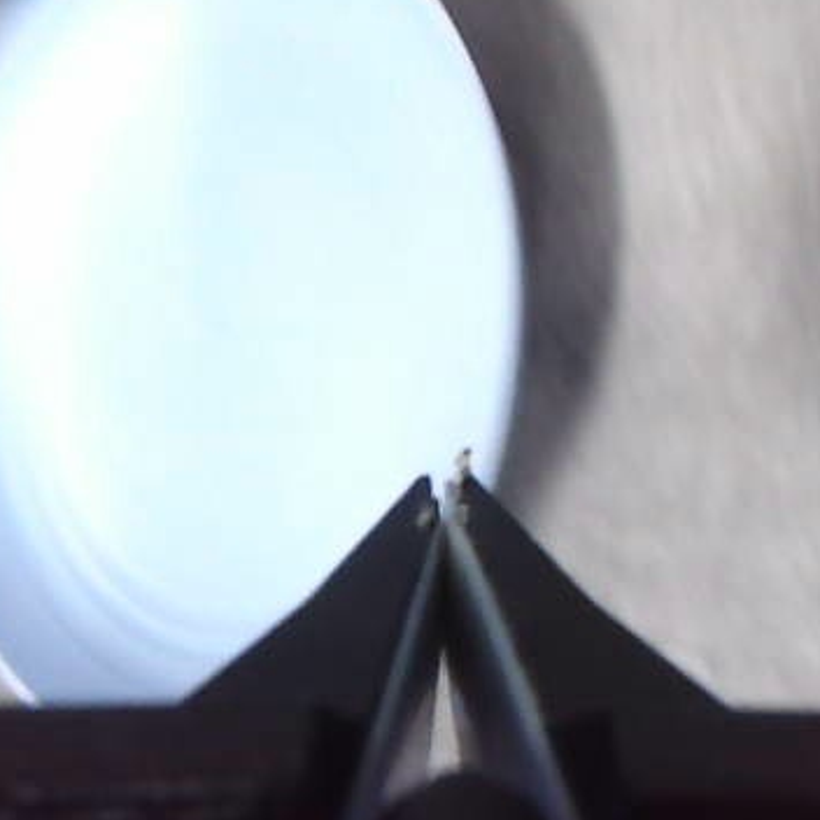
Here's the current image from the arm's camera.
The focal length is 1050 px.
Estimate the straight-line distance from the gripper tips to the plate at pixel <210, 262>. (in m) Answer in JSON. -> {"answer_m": 0.163}
